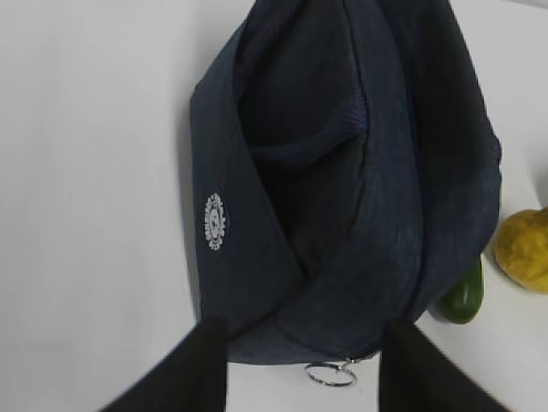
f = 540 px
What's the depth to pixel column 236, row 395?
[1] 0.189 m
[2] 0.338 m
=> [2]
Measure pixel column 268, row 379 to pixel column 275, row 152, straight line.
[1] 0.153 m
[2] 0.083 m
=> [1]
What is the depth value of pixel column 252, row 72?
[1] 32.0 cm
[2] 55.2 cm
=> [1]
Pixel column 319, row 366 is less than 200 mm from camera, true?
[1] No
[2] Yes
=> [1]
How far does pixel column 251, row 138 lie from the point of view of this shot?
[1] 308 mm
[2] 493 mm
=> [1]
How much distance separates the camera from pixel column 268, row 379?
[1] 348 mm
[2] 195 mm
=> [1]
